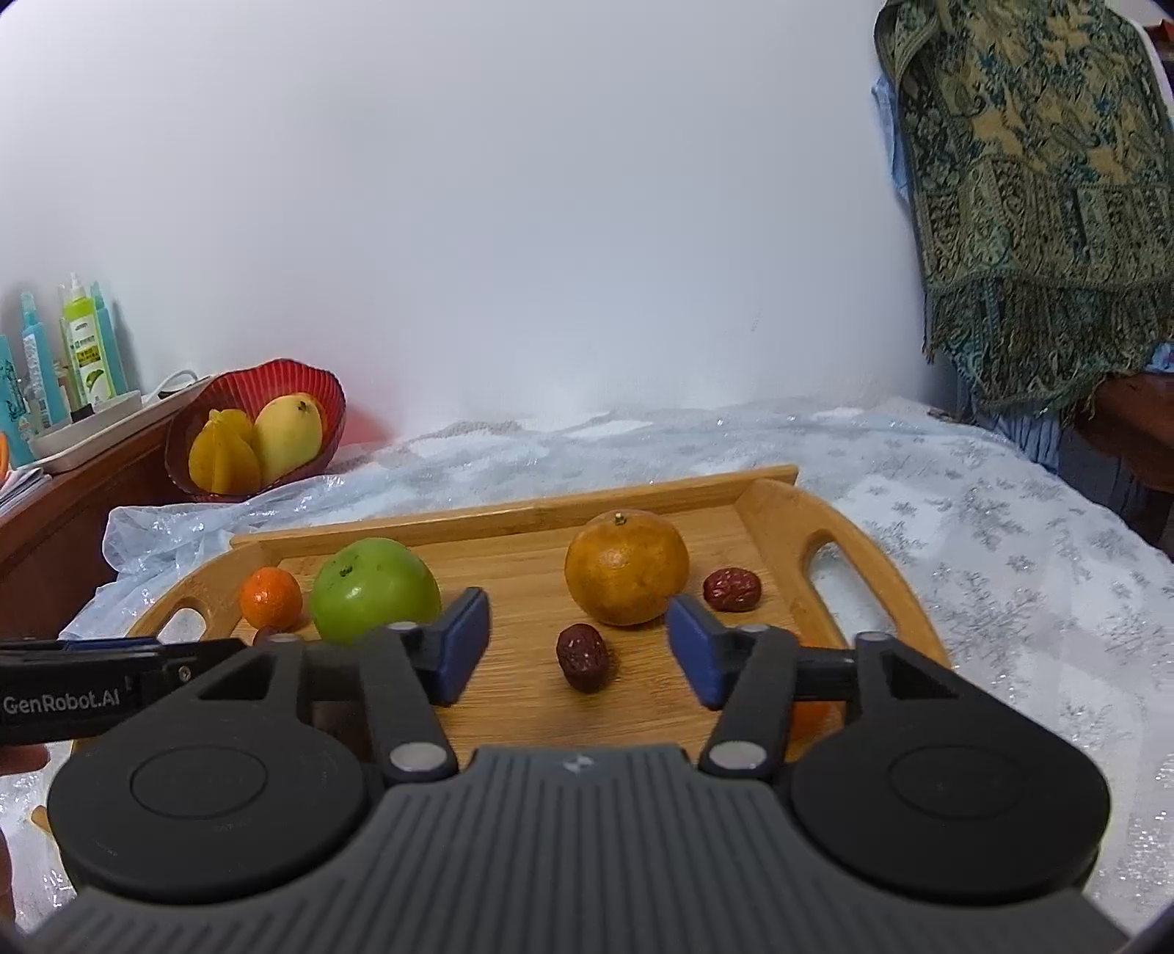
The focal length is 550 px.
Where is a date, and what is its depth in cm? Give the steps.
Pixel: (582, 657)
Edge pixels: (560, 669), (608, 647)
Size in the image = √((608 - 560)² + (669 - 647)²) = 53 px
Physical size ≈ 2.1 cm
Depth = focal length · physical size / size in the image = 550 · 2.1 / 53 = 21.8 cm
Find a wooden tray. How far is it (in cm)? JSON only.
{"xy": [777, 500], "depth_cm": 28.6}
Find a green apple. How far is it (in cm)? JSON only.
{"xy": [374, 589], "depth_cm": 20.7}
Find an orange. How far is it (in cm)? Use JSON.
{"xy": [811, 720], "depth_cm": 15.5}
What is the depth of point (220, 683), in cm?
6.8
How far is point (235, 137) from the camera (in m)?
0.518
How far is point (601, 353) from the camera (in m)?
0.637
